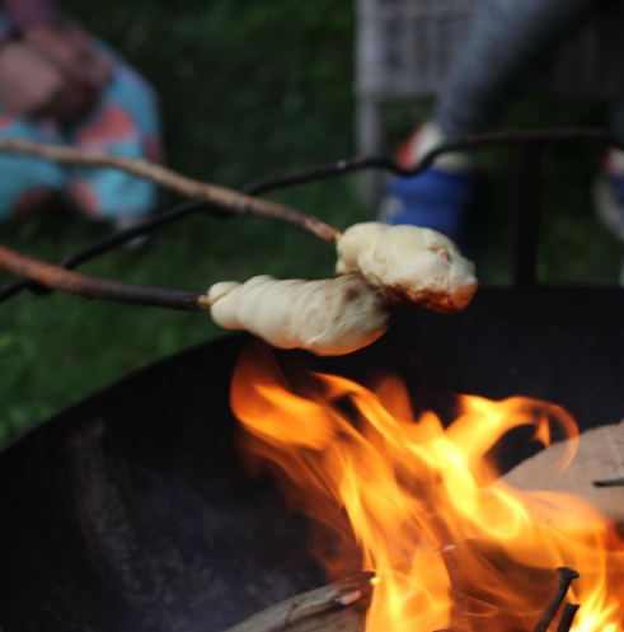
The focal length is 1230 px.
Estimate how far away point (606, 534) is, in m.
1.02
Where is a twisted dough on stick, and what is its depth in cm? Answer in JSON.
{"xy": [303, 312], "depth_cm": 83.1}
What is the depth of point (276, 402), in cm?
112.2
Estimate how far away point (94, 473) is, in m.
1.12
